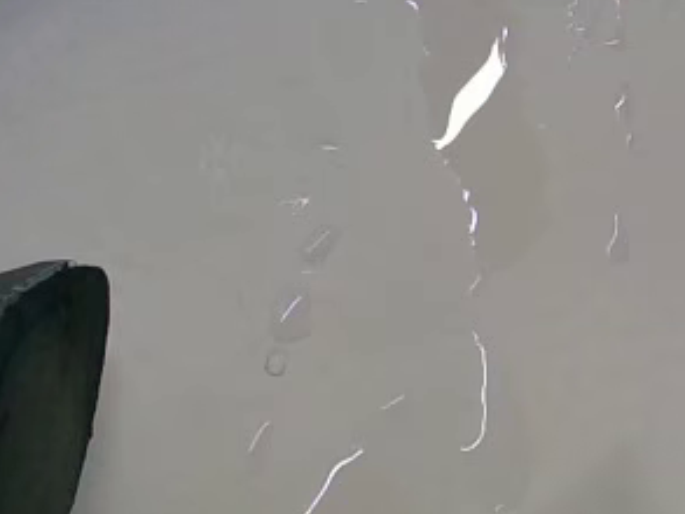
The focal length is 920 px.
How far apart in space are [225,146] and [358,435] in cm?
4.8

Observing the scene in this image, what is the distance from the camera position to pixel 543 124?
0.531ft

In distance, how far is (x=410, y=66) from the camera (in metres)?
0.160

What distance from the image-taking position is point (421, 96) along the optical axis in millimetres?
157

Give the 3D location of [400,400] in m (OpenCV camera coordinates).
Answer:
(0.008, 0.020, 0.128)

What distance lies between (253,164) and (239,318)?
0.026 meters

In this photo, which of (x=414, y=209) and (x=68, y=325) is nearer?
(x=68, y=325)

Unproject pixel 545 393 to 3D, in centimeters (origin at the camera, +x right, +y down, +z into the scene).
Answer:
(3.0, 2.0, 13.4)

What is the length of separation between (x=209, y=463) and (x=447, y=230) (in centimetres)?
5.3

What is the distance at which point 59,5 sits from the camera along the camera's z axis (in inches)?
5.60

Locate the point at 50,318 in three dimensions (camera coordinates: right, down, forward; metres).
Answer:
(-0.025, 0.005, 0.081)

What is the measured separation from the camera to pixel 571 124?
0.164 metres

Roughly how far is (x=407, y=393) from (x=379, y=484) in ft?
0.046

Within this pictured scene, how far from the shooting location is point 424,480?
12.3cm

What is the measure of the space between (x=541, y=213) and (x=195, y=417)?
0.221 ft

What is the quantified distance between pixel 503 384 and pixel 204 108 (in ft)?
0.202

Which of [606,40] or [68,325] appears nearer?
[68,325]

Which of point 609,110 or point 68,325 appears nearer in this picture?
point 68,325

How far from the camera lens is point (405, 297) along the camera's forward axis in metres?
0.136

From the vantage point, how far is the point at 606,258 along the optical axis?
151 millimetres

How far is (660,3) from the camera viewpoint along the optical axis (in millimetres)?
188
